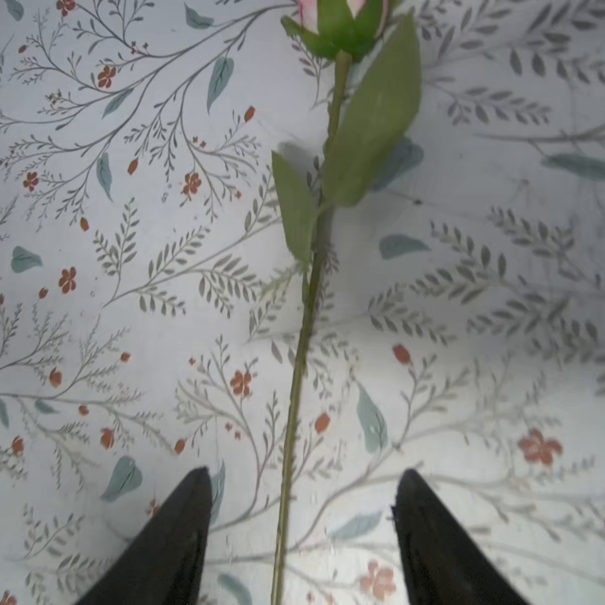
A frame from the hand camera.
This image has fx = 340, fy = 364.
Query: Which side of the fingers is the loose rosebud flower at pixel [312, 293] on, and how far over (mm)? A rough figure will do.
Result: right by 6 millimeters
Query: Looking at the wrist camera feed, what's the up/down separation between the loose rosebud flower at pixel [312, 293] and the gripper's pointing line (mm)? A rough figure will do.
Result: up by 10 millimeters
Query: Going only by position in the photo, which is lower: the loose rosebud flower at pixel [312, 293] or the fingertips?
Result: the fingertips
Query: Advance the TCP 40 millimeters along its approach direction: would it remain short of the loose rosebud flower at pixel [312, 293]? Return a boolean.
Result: true
